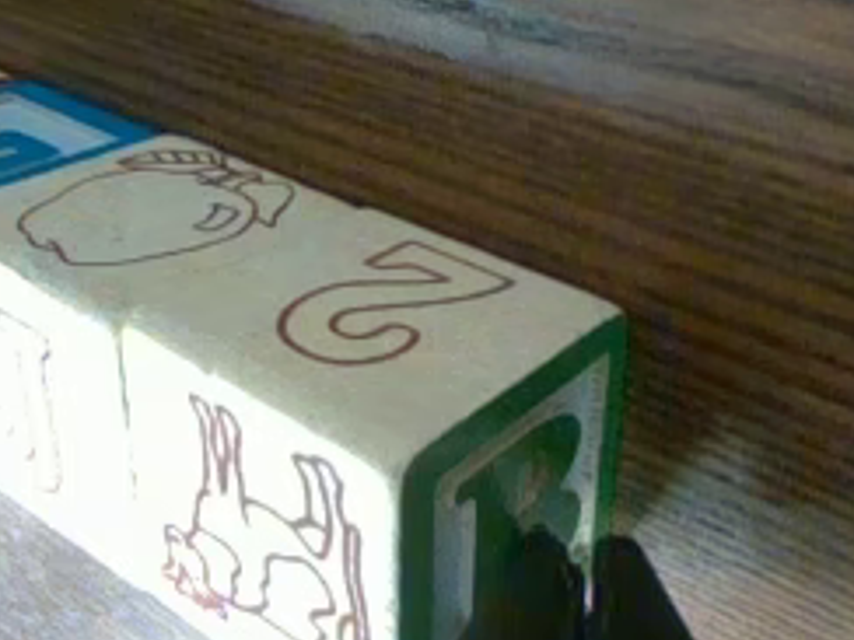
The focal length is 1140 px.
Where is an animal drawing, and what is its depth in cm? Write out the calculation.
Pixel: (173, 201)
Edge pixels: (19, 230), (273, 182)
Span in pixels = sqrt((273 - 19)^2 + (230 - 182)^2) = 258 px
Physical span ≈ 2.5 cm
Depth = focal length * physical span / span in pixels = 1140 * 2.5 / 258 = 11.0 cm
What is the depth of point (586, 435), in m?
0.099
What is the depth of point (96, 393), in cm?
9.8
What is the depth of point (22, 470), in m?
0.110
